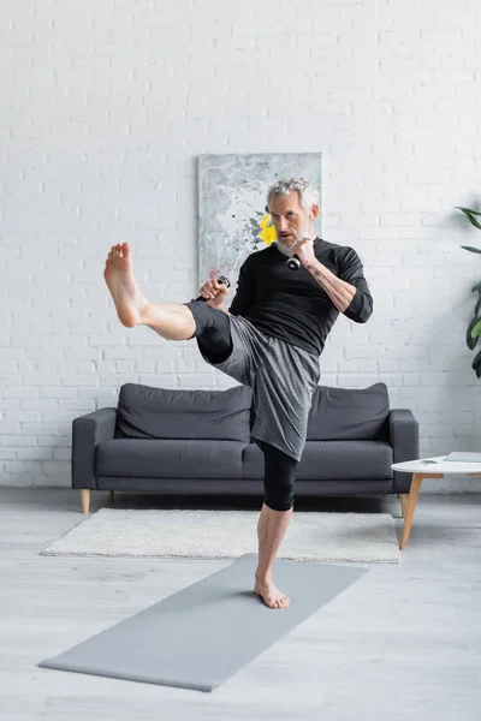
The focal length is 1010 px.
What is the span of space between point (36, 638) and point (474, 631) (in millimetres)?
1502

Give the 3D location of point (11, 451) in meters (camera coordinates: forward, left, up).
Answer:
(6.71, 1.52, -0.60)

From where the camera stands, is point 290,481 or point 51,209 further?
point 51,209

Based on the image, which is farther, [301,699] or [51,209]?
[51,209]

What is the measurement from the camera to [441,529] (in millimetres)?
5293

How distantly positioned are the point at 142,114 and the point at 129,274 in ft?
12.2

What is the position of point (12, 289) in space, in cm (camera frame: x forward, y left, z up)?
(668, 151, 47)

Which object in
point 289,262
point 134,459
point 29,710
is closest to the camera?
point 29,710

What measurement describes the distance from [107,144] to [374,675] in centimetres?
443

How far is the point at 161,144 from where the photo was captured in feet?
21.5

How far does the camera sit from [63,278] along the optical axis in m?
6.64

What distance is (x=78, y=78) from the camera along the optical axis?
6.59 m

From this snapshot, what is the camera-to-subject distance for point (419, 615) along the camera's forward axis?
3703 millimetres

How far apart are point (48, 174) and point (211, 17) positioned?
1461 mm

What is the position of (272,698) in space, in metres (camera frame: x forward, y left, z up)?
(2.84, -0.09, -0.95)

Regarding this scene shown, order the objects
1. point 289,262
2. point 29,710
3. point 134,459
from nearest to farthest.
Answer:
1. point 29,710
2. point 289,262
3. point 134,459

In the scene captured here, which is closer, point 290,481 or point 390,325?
point 290,481

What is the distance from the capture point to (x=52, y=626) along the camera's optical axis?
3547 millimetres

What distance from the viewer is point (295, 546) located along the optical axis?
487 cm

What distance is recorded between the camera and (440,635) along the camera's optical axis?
3465mm

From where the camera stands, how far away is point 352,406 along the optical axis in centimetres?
614

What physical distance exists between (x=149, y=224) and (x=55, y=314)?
2.82 ft

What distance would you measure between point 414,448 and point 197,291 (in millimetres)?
1786
